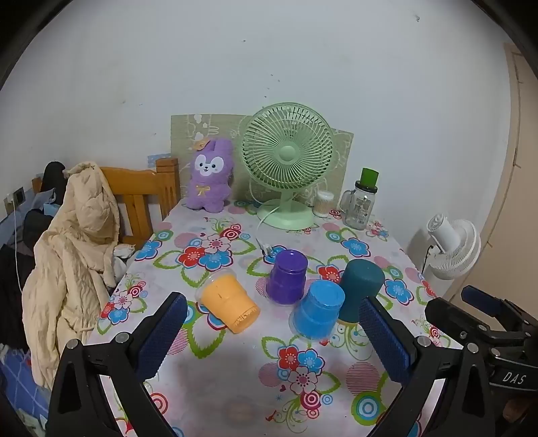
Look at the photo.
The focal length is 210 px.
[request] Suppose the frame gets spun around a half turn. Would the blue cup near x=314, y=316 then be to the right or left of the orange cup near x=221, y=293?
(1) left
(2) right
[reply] (1)
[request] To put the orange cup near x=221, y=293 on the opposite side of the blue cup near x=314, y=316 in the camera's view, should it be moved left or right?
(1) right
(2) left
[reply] (1)
